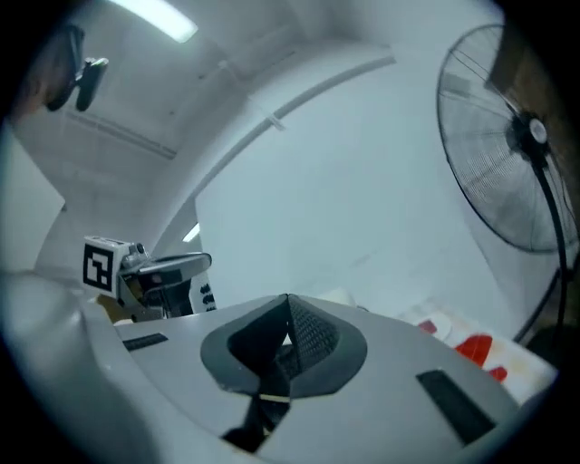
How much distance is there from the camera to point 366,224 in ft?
1.688

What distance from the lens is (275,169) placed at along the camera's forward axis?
0.745 metres

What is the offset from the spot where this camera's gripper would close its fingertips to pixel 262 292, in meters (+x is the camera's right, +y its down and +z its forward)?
(-0.142, 0.282, 0.570)

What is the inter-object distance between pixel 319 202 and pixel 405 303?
0.559 meters

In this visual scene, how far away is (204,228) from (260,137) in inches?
31.82

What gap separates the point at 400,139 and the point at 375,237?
502 mm

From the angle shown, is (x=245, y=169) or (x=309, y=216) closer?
(x=309, y=216)

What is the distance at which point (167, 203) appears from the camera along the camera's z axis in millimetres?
1345

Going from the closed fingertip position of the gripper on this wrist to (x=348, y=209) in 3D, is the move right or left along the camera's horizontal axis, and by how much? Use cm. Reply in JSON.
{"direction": "right", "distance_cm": 25.6}

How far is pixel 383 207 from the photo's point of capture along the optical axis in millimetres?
492

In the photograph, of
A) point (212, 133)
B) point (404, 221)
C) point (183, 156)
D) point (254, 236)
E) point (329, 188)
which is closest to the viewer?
point (404, 221)

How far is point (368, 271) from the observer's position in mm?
486

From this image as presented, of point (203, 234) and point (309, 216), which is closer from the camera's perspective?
point (309, 216)

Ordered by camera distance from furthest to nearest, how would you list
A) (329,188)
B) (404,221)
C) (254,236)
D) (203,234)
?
(203,234) → (254,236) → (329,188) → (404,221)

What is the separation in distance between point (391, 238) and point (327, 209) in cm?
29.1

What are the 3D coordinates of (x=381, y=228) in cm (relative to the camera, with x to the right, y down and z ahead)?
(36.3, -0.1, 48.7)

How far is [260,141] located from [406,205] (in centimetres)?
92.9

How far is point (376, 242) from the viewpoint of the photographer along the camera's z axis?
48.8 centimetres

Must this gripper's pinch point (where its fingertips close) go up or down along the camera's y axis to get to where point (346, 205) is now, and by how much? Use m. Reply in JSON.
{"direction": "up", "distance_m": 0.156}

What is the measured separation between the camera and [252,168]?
82.8 centimetres

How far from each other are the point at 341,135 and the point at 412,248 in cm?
63.0

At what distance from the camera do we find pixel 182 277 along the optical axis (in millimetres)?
139

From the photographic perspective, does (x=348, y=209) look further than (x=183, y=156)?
No

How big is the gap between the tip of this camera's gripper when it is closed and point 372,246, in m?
0.511

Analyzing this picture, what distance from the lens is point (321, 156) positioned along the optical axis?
639 mm

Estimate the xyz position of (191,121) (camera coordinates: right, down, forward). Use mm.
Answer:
(-1302, -1417, 1279)

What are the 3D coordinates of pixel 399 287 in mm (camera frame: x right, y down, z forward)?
(419, 226, 419)
